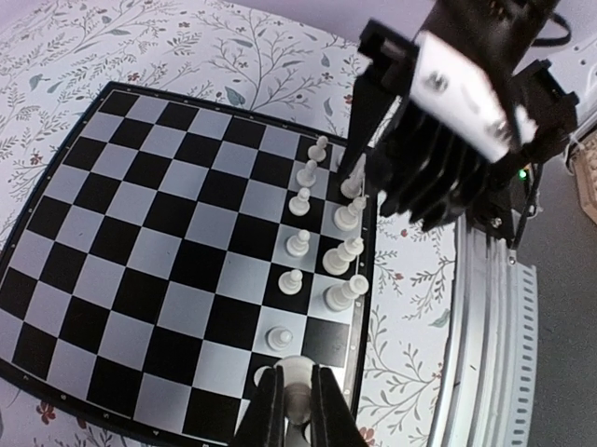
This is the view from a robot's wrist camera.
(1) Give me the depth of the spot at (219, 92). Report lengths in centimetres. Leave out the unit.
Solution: 30.9
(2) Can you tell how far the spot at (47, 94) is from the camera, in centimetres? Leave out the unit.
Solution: 26.0
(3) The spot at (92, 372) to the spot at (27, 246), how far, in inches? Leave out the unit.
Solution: 4.2
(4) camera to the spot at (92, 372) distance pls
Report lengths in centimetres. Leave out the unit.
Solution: 15.6
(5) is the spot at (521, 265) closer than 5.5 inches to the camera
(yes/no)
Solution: no
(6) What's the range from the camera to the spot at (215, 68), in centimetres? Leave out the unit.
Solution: 32.6
